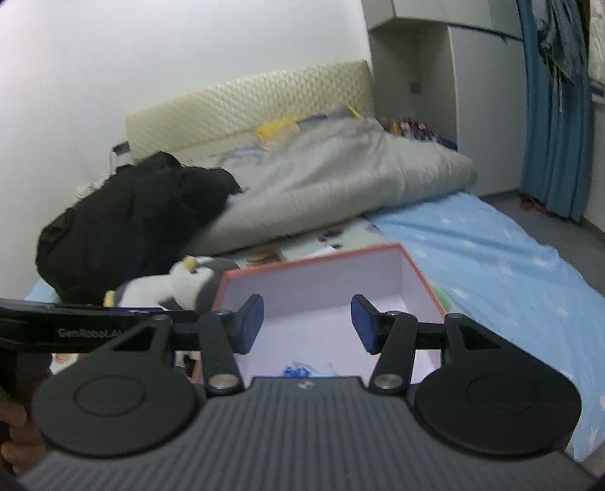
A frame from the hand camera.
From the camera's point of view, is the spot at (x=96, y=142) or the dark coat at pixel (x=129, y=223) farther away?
The spot at (x=96, y=142) is the farther one.

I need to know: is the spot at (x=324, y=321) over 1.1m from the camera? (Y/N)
N

